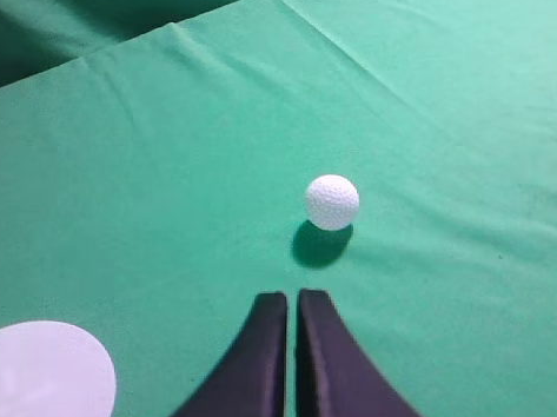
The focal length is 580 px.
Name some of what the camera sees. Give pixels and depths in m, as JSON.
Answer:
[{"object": "ball", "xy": [331, 202], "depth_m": 0.403}, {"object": "white round plate", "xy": [11, 401], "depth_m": 0.365}]

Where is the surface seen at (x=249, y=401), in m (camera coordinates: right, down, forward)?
(-0.004, 0.026, 0.079)

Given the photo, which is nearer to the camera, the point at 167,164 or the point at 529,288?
the point at 529,288

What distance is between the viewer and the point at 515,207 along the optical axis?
418 millimetres

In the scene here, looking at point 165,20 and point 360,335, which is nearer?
point 360,335

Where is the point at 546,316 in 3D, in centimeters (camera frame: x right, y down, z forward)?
(16.3, 6.5, 35.6)

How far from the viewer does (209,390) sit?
82 millimetres

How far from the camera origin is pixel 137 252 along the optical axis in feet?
1.460

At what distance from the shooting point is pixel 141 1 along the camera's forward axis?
69.8cm

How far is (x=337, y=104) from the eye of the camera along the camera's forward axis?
0.537 meters

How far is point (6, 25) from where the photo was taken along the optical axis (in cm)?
64.0

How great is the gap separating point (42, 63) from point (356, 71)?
373 millimetres

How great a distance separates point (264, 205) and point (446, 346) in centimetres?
17.6

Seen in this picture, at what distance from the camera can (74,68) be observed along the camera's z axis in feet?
2.154

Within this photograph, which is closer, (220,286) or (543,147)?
(220,286)

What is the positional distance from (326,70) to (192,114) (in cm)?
14.2

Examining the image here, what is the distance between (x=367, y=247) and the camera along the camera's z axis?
413 mm

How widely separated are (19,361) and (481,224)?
324 millimetres
